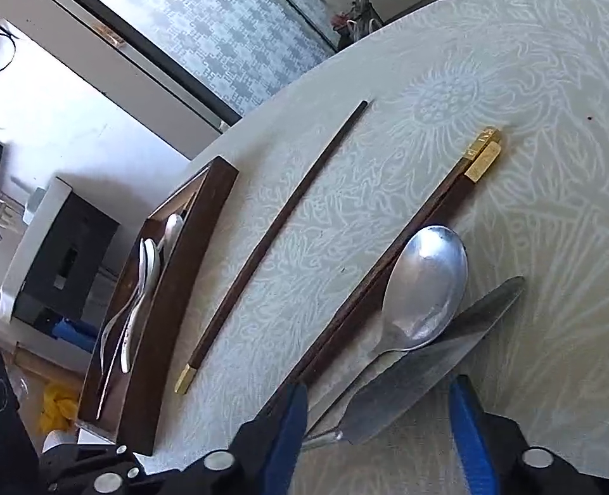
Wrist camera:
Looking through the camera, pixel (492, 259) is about fourteen centimetres away.
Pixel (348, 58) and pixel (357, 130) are fifteen centimetres apart.
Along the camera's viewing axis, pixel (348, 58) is thirty-seven centimetres out.
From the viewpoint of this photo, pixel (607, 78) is thirteen centimetres away.
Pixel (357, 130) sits twenty-six centimetres from the camera.
